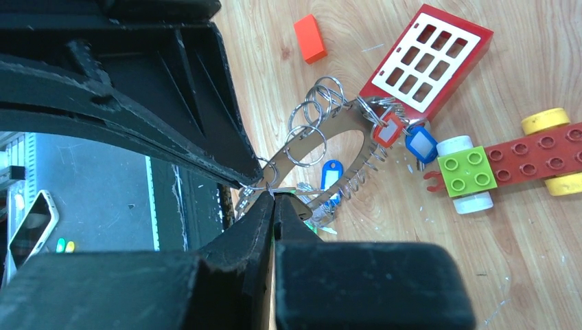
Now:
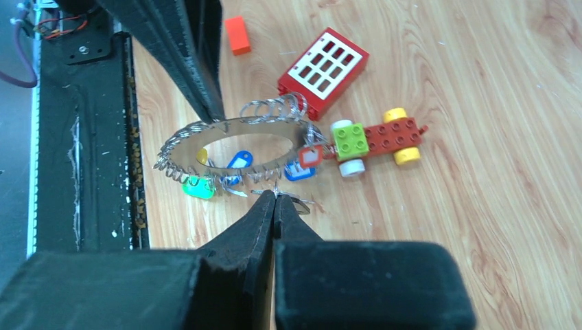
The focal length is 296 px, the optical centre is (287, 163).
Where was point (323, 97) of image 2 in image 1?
[422, 109]
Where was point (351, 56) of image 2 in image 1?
[462, 41]
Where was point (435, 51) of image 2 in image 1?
out of view
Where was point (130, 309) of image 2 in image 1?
on the gripper
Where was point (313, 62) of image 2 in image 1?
[405, 61]
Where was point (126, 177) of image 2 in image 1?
[219, 209]
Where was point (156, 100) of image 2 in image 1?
hidden
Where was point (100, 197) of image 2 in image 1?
[201, 230]
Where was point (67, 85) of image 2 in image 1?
hidden
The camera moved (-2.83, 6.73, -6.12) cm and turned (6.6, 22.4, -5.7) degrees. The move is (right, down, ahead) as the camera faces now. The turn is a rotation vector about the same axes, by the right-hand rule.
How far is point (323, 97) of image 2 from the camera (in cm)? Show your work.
In image 1: (422, 109)
Lens distortion: small
With the camera's turn undone = (422, 109) rotated by (-6.6, -22.4, 5.7) degrees = (300, 154)
Shift in y = 154 - 97 = 57 px
Pixels from centre = 154 - 163 = -9 px
Depth = (focal length * move down - pixels from centre * move ahead) / shift = (296 * 6.73 - (-9) * (-6.12)) / 57 = (1992.08 - 55.08) / 57 = 1937 / 57 = 34.0 cm
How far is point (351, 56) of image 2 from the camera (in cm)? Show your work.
In image 1: (462, 41)
Lens distortion: small
With the camera's turn undone = (462, 41) rotated by (-6.6, -22.4, 5.7) degrees = (334, 102)
Shift in y = 102 - 56 = 46 px
Pixels from centre = 102 - 163 = -61 px
Depth = (focal length * move down - pixels from centre * move ahead) / shift = (296 * 6.73 - (-61) * (-6.12)) / 46 = (1992.08 - 373.32) / 46 = 1618.76 / 46 = 35.2 cm
